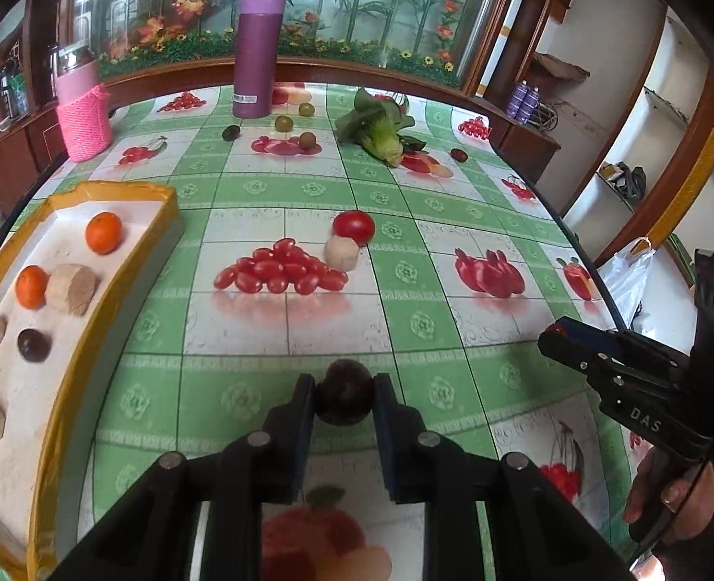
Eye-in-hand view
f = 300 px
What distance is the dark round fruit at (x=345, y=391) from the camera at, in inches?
About 4.2 in.
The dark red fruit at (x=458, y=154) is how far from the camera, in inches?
16.6 in, roughly.
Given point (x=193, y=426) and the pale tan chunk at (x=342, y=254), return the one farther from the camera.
The pale tan chunk at (x=342, y=254) is more distant.
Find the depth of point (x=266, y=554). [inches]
Roughly 3.8 in.
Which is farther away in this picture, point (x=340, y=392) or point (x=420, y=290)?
Point (x=420, y=290) is the more distant one.
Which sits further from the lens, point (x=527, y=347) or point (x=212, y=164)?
Point (x=212, y=164), I'd say.
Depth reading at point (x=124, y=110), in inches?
14.0 in from the camera.
